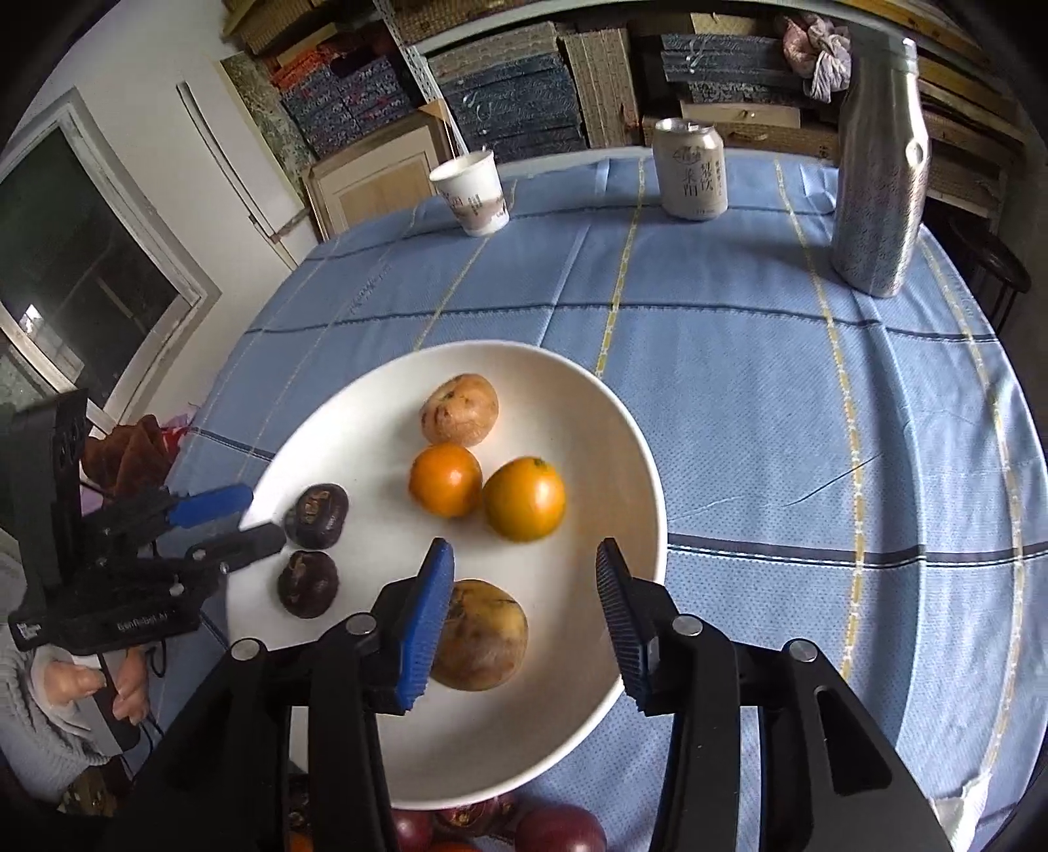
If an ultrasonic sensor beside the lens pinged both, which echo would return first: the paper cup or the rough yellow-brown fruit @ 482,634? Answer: the rough yellow-brown fruit
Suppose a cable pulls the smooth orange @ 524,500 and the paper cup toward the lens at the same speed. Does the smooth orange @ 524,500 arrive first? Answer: yes
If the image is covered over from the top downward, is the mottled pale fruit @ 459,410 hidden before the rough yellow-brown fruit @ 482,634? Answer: yes
